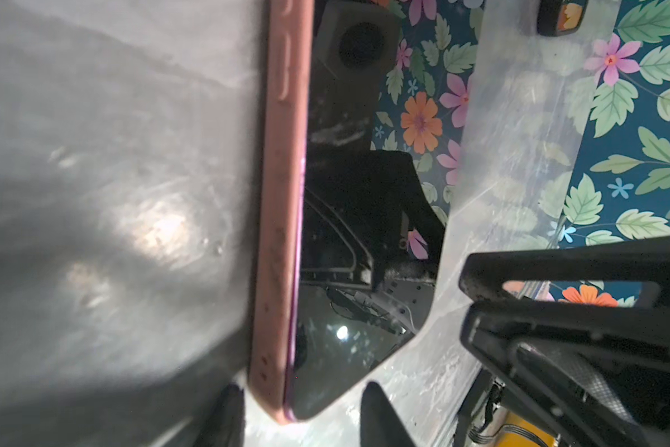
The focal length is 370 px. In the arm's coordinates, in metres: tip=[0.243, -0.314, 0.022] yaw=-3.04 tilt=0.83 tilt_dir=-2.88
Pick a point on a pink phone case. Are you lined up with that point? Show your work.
Pink phone case: at (284, 143)
Spot straight below the gripper: (299, 406)
Error right in the image ≈ -0.001 m
Error up in the image ≈ 0.063 m
Image right, in the arm's axes = (cos(yaw), sin(yaw)) = (cos(-3.04), sin(-3.04)) = (-0.995, -0.101)
Image up, in the arm's axes = (-sin(yaw), cos(yaw)) = (0.101, -0.995)
Move = error right × image right + error up × image up = -0.001 × (-0.995, -0.101) + 0.063 × (0.101, -0.995) = (0.007, -0.063) m
New position = tip + move = (0.243, -0.314) + (0.007, -0.063) = (0.250, -0.377) m
Distance to move = √(0.007² + (-0.063)²) = 0.063 m
Lined up (within 0.02 m)? 0.063 ≥ 0.02, so no
